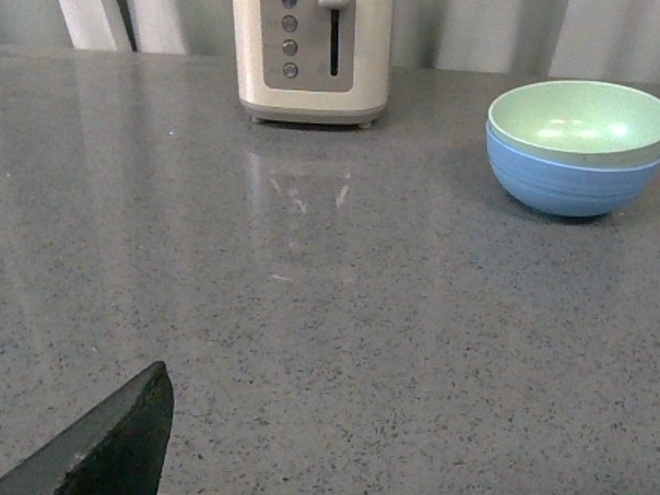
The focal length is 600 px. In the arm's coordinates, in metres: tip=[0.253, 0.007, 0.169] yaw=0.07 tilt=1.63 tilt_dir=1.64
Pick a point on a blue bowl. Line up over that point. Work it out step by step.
Blue bowl: at (557, 188)
Where the gripper would land: below the image
Error right in the image ≈ 0.131 m
Error up in the image ≈ 0.317 m
Image right, in the arm's axes = (cos(yaw), sin(yaw)) = (cos(0.07), sin(0.07)) = (0.998, 0.070)
Image up, in the arm's axes = (-sin(yaw), cos(yaw)) = (-0.070, 0.998)
Move = error right · image right + error up · image up = 0.131 · (0.998, 0.070) + 0.317 · (-0.070, 0.998) = (0.109, 0.326) m
Target = tip + move = (0.253, 0.007) + (0.109, 0.326) = (0.362, 0.333) m
Distance to move = √(0.109² + 0.326²) = 0.344 m
Lined up before the move (within 0.02 m)? 0.344 ≥ 0.02, so no
